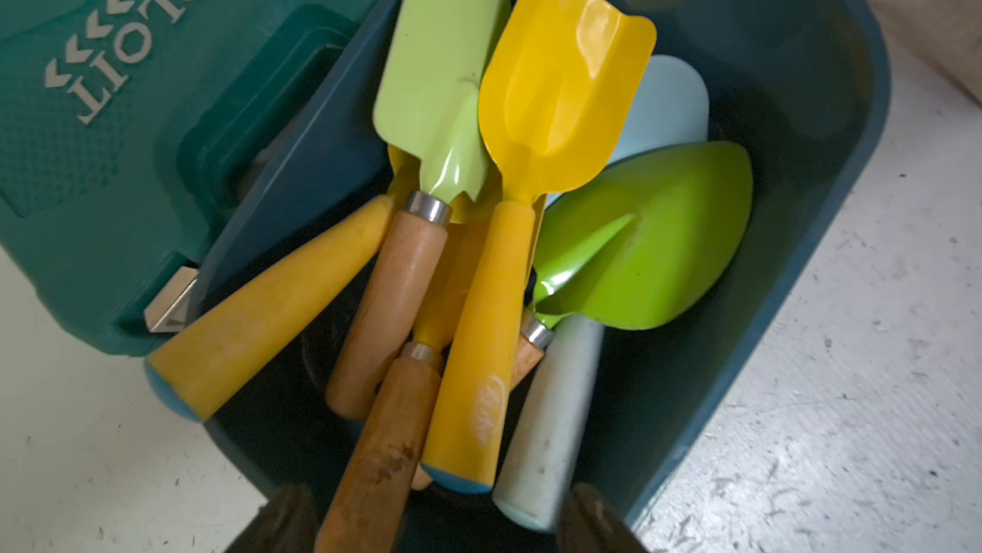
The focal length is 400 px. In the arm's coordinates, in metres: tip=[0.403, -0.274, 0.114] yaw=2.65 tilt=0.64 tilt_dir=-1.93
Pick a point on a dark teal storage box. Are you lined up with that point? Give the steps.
Dark teal storage box: at (797, 109)
Going straight down, the gripper lands at: (447, 469)
Error right in the picture ≈ 0.133 m
Error up in the picture ≈ 0.119 m
Picture right, in the arm's axes = (cos(yaw), sin(yaw)) = (cos(2.65), sin(2.65)) = (-0.882, 0.472)
Picture up, in the arm's axes = (-sin(yaw), cos(yaw)) = (-0.472, -0.882)
Move = error right × picture right + error up × picture up = 0.133 × (-0.882, 0.472) + 0.119 × (-0.472, -0.882) = (-0.173, -0.042) m
Target = tip + move = (0.403, -0.274) + (-0.173, -0.042) = (0.230, -0.316) m
Distance to move = √((-0.173)² + (-0.042)²) = 0.178 m
Lined up (within 0.02 m)? 0.178 ≥ 0.02, so no
